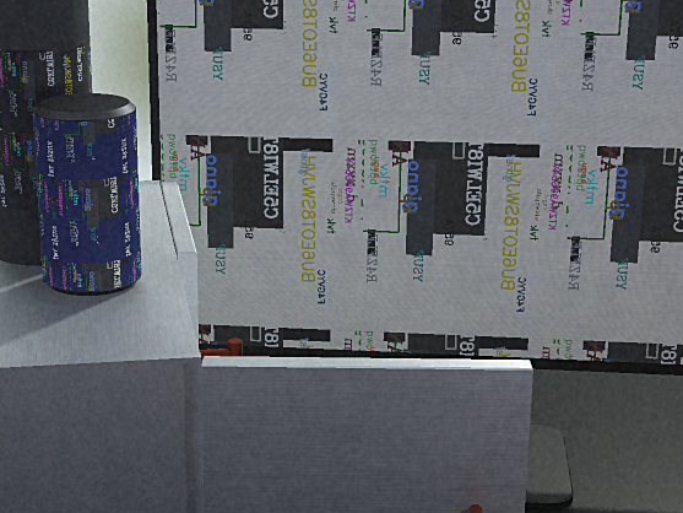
Does the can at pixel (x=87, y=193) sit beyond the 2 m mark from the camera? Answer yes or no.
Answer: no
Next: the spot at pixel (x=131, y=356) or the monitor at pixel (x=484, y=171), which is closer to the camera?
Answer: the spot at pixel (x=131, y=356)
Depth of the spot at pixel (x=641, y=55) from the viewer?
Answer: 1.29 m
How far does the camera sit from the spot at pixel (x=629, y=334)?
Answer: 1.38 m
